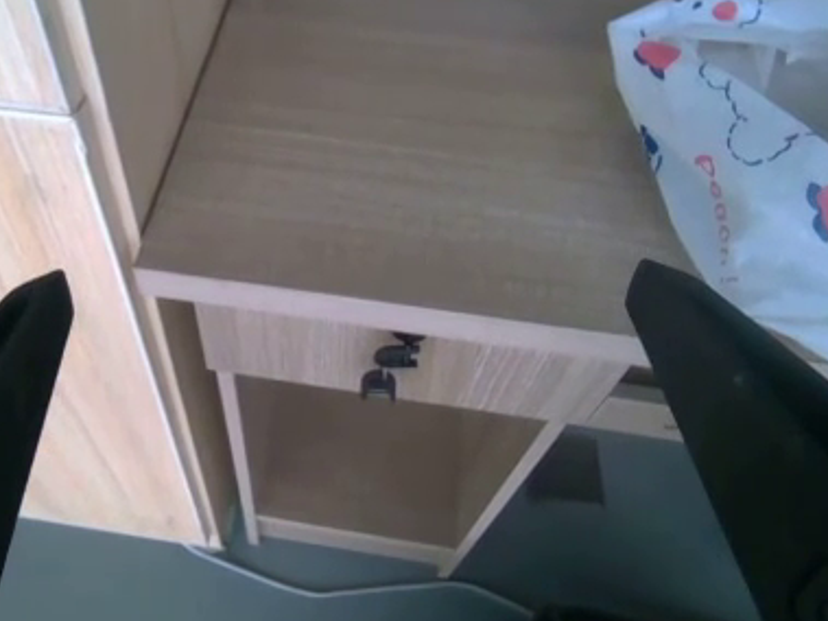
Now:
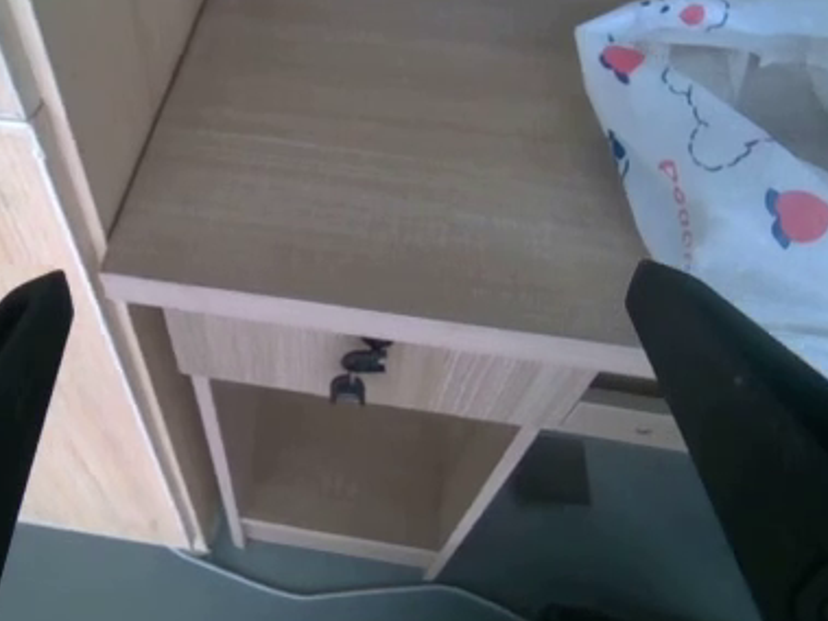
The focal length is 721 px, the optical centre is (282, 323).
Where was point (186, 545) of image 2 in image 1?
[202, 542]
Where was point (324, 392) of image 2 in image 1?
[354, 387]
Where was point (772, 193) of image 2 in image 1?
[813, 187]
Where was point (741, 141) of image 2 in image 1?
[781, 135]
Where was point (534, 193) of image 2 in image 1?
[564, 189]
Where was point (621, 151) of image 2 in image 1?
[654, 147]
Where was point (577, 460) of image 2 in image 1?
[591, 459]
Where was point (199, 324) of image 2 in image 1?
[230, 319]
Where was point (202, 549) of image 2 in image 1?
[217, 546]
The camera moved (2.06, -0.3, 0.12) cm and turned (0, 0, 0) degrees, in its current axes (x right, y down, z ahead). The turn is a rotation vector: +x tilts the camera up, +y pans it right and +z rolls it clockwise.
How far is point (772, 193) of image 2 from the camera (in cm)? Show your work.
Same point in image 1: (813, 187)
Lens distortion: small
Without the rotation = (813, 187) rotated by (0, 0, 0) degrees = (813, 187)
Disparity in x = 813 - 772 = 41 px
Pixels from centre = 813 - 282 = 531 px
Depth = (focal length * move right - pixels from centre * move ahead) / disparity = (721 * 2.06 - 531 * 0.12) / 41 = (1485.26 - 63.72) / 41 = 1421.54 / 41 = 34.7 cm
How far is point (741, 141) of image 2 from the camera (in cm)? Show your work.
Same point in image 1: (781, 135)
Lens distortion: small
Without the rotation = (781, 135) rotated by (0, 0, 0) degrees = (781, 135)
Disparity in x = 781 - 741 = 40 px
Pixels from centre = 781 - 282 = 499 px
Depth = (focal length * move right - pixels from centre * move ahead) / disparity = (721 * 2.06 - 499 * 0.12) / 40 = (1485.26 - 59.88) / 40 = 1425.38 / 40 = 35.6 cm
